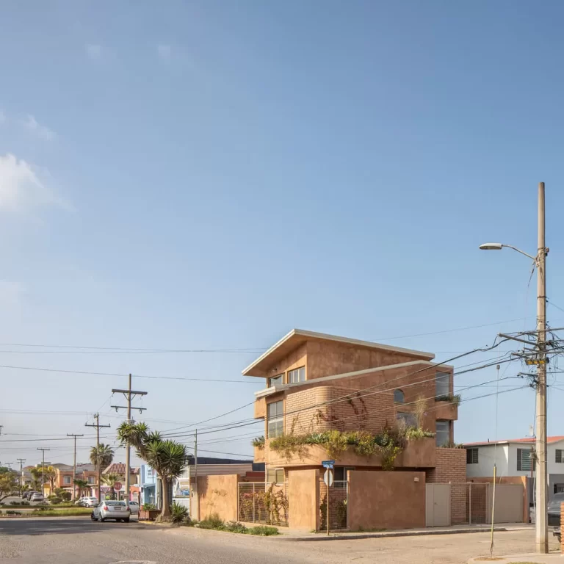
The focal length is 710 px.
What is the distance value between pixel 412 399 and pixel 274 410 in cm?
778

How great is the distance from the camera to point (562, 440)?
166ft

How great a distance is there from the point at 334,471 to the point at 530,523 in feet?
38.5

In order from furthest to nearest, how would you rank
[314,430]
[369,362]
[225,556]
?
[369,362] > [314,430] > [225,556]

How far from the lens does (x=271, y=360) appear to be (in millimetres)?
44156

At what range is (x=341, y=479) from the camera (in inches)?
1353

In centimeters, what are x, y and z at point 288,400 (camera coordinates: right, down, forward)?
(34, 641, 3838)

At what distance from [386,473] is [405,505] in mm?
1790

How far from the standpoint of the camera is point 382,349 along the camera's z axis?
41562 millimetres

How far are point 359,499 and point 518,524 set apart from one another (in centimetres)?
1101

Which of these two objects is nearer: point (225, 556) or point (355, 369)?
point (225, 556)

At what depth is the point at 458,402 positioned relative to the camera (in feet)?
131

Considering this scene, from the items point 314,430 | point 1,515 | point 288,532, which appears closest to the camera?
point 288,532

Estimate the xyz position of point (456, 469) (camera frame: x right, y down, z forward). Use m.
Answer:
(9.21, 9.91, 37.50)

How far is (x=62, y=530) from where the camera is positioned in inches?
1355

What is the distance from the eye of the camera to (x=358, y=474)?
31.9 m

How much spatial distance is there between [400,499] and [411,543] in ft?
21.3

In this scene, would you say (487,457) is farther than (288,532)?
Yes

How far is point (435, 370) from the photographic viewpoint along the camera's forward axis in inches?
1581

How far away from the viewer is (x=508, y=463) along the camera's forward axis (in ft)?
151

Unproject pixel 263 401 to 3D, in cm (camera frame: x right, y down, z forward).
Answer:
(-110, 701, 4169)

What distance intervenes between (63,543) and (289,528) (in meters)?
10.3

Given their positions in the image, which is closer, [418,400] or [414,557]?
[414,557]
